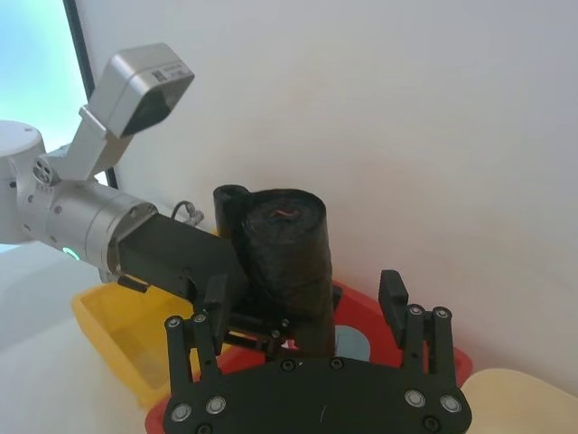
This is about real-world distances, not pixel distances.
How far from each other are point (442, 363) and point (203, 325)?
0.091 meters

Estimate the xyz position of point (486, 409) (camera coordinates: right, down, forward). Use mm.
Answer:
(185, 182, 332)

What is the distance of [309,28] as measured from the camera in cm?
35.3

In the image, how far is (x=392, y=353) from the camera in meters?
0.381

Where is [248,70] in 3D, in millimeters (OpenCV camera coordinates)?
(-50, -175, 424)

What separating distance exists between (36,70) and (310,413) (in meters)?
0.713

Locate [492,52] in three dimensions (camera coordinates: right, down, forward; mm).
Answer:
(152, -123, 264)

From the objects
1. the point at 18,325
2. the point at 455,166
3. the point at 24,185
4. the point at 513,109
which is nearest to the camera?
the point at 24,185

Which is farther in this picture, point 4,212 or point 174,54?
point 4,212

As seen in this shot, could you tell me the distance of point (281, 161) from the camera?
1.474 feet

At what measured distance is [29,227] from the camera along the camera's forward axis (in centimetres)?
22.4

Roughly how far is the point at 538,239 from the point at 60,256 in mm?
595

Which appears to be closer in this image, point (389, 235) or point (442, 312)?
point (442, 312)

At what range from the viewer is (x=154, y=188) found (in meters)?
0.729

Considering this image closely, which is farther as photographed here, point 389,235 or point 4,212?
point 389,235

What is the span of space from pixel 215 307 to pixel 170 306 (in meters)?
0.347

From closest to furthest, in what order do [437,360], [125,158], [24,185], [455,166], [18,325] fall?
1. [437,360]
2. [24,185]
3. [455,166]
4. [18,325]
5. [125,158]

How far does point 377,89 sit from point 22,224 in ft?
0.992

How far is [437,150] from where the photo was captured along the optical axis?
0.316 meters

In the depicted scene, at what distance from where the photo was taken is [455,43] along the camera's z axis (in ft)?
0.912

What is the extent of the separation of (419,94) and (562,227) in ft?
0.509

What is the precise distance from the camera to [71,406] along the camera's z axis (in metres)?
0.351

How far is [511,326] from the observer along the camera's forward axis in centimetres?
32.6
